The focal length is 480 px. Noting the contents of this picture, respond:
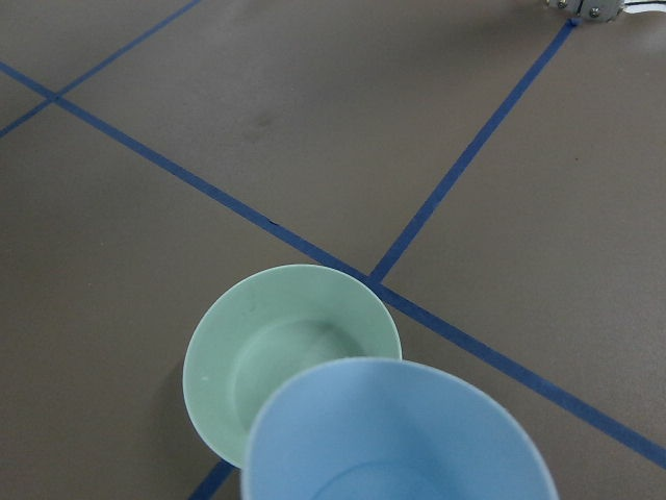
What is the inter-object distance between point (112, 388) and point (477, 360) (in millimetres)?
233

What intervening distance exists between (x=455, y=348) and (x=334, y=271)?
0.09 m

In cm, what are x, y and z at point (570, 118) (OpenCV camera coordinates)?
(20.0, -11.0, 40.5)

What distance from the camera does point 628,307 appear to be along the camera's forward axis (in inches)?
12.00

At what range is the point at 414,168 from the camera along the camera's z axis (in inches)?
15.42

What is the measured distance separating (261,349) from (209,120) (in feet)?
0.81

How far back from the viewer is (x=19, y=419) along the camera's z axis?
306mm

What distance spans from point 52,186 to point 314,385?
0.36 meters

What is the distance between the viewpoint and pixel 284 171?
0.41m

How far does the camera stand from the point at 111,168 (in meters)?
0.43

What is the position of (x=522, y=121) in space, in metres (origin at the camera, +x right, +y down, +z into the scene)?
(0.161, -0.108, 0.408)

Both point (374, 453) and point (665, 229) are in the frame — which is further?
point (665, 229)

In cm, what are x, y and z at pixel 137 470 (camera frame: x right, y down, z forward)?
(-11.5, 13.0, 28.1)

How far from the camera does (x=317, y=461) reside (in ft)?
0.62

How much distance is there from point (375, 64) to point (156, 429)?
37.5 cm

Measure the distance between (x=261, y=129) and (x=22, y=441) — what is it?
297mm

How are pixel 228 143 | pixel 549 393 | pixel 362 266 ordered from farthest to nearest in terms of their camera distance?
pixel 228 143
pixel 362 266
pixel 549 393

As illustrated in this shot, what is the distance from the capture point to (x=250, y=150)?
1.390 ft

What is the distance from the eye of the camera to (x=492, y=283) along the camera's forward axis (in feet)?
1.07

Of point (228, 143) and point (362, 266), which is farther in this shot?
point (228, 143)

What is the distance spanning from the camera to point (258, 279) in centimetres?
29.5

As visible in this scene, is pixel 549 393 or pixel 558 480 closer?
pixel 558 480

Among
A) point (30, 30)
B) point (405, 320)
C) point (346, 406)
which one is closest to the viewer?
point (346, 406)
